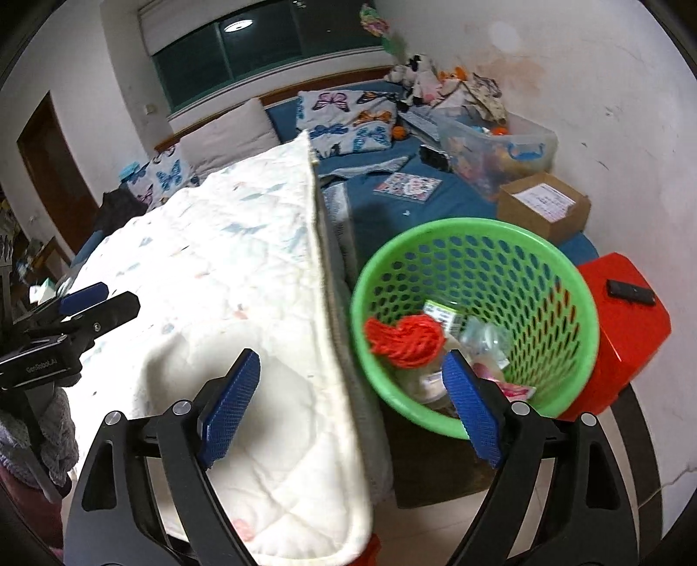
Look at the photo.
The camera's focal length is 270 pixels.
What distance is pixel x=279, y=71 from the camera at? Give it in centimetres. Number only. 169.4
please estimate depth for pixel x=216, y=68
Give it in centimetres. Number only. 161.8
Estimate depth: pixel x=311, y=112. Give it in centimetres. Number only. 132.3
Is pixel x=223, y=484 nearer the camera than pixel x=429, y=147, or is it the reverse? pixel x=223, y=484
Is pixel x=181, y=295 less than 20 centimeters from the camera? No.
How far away does pixel x=400, y=209 sit from the point where this was shot? Give it in centimetres. Number only. 84.7
